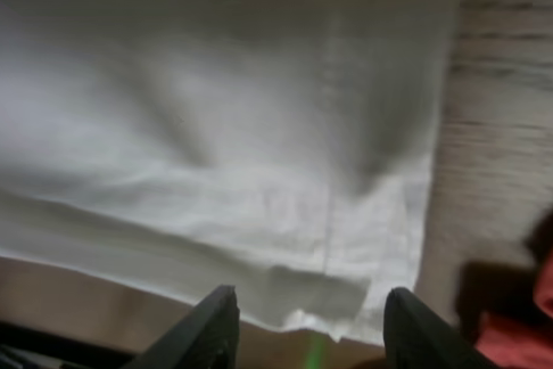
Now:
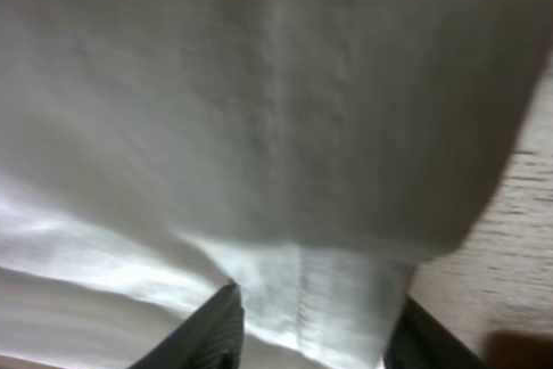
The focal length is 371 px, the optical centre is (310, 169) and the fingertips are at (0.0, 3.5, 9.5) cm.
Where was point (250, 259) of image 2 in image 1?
[292, 201]
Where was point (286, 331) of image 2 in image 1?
[313, 262]
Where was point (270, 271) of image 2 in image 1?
[305, 212]
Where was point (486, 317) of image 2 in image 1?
[459, 249]
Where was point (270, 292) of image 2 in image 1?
[303, 232]
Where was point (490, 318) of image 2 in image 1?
[463, 250]
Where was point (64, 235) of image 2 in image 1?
[152, 185]
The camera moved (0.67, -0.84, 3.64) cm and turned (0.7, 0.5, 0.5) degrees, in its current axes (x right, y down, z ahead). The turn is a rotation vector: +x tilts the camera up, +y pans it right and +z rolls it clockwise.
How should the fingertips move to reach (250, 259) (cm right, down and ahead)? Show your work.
Same point in image 1: (292, 201)
Lens distortion: small
Without the rotation = (292, 201) rotated by (-0.7, -0.5, -0.5) degrees = (289, 206)
Disparity in y = 206 - 259 = -53 px
Pixels from centre = 206 - 169 = 37 px
Depth = (focal length * move down - pixels from centre * move ahead) / disparity = (371 * (-0.84) - 37 * 3.64) / (-53) = (-311.64 - 134.68) / (-53) = -446.32 / (-53) = 8.4 cm
Right of the camera = (x - centre x) * depth / focal length = (250 - 310) * 8.4 / 371 = -1.4 cm
Down from the camera = (y - centre y) * depth / focal length = (259 - 169) * 8.4 / 371 = 2.0 cm
From the fingertips = (right, down, depth) - fingertips = (-1.4, 2.0, 8.4) - (0.0, 3.5, 9.5) = (-1.4, -1.5, -1.1) cm
Between the fingers? maybe
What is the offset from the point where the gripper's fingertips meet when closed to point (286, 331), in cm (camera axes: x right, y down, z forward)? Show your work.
Same point in image 1: (313, 262)
Lens distortion: small
Without the rotation = (313, 262) rotated by (-0.7, -0.5, -0.5) degrees = (311, 267)
Disparity in y = 267 - 331 = -64 px
Pixels from centre = 267 - 169 = 98 px
Depth = (focal length * move down - pixels from centre * move ahead) / disparity = (371 * (-0.84) - 98 * 3.64) / (-64) = (-311.64 - 356.72) / (-64) = -668.36 / (-64) = 10.4 cm
Right of the camera = (x - centre x) * depth / focal length = (286 - 310) * 10.4 / 371 = -0.7 cm
Down from the camera = (y - centre y) * depth / focal length = (331 - 169) * 10.4 / 371 = 4.5 cm
From the fingertips = (right, down, depth) - fingertips = (-0.7, 4.5, 10.4) - (0.0, 3.5, 9.5) = (-0.7, 1.0, 0.9) cm
Between the fingers? maybe
